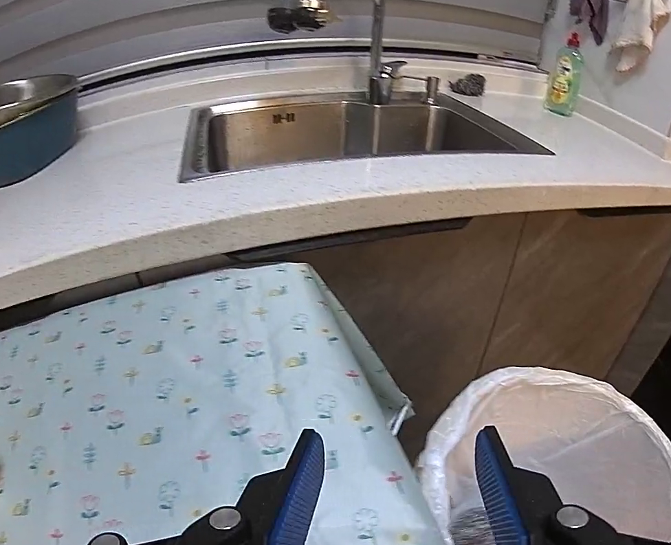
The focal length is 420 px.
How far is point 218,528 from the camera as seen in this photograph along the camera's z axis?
0.235ft

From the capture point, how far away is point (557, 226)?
58.3 cm

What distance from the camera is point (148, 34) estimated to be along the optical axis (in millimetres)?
773

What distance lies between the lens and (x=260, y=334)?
0.375 metres

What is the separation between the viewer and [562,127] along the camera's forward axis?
80.3 centimetres

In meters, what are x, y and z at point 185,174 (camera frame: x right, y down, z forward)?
(-0.196, -0.130, 0.517)

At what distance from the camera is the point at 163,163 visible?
558mm

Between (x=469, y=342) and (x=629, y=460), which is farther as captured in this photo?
(x=469, y=342)

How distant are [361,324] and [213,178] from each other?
28.0 centimetres

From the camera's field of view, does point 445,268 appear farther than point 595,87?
No

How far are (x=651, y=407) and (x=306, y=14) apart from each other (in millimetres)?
1187

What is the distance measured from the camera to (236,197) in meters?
0.453

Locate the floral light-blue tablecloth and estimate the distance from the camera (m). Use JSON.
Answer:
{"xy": [176, 402], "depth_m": 0.313}

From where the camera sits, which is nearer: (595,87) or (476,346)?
(476,346)

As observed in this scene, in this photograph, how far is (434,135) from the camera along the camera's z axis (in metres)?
0.902

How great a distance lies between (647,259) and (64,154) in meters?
1.194

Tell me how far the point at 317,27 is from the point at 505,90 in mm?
664

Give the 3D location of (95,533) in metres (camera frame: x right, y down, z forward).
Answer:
(-0.176, 0.169, 0.218)
